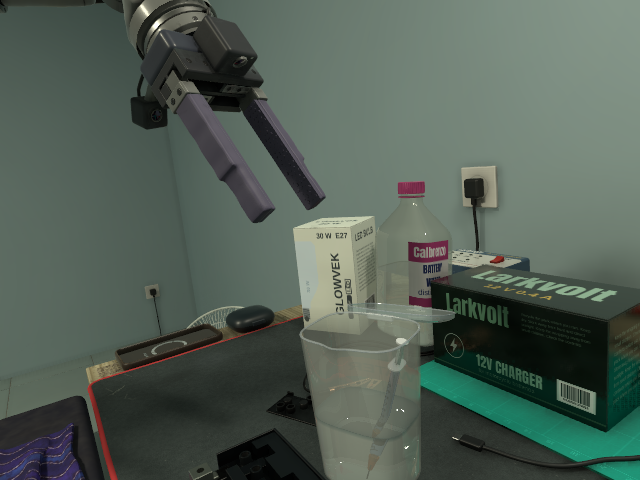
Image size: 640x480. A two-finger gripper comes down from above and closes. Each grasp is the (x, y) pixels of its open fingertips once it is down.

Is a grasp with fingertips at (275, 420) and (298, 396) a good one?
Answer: Yes

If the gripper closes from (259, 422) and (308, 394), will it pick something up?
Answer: Yes

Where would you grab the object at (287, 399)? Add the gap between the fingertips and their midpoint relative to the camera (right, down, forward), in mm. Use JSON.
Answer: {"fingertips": [[274, 416], [298, 400]], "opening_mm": 35, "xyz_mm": [-36, 178, 469]}

